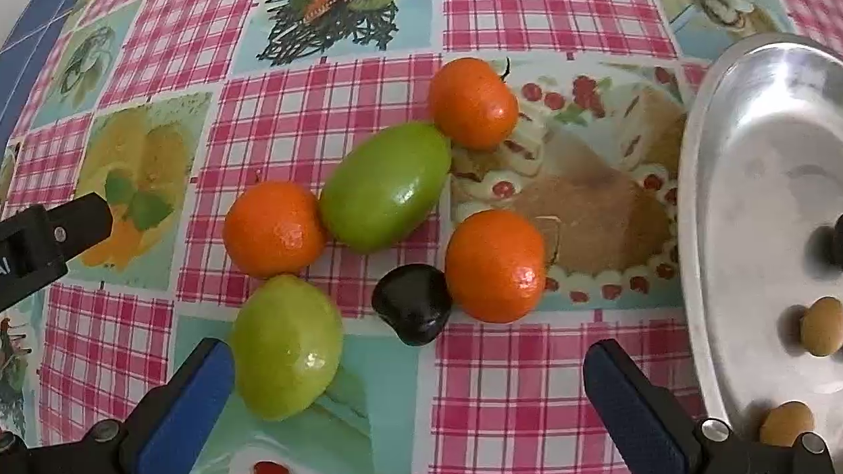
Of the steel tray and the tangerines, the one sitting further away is the steel tray.
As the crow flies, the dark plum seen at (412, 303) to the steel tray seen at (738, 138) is 166 mm.
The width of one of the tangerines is 31 mm.
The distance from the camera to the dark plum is 134 mm.
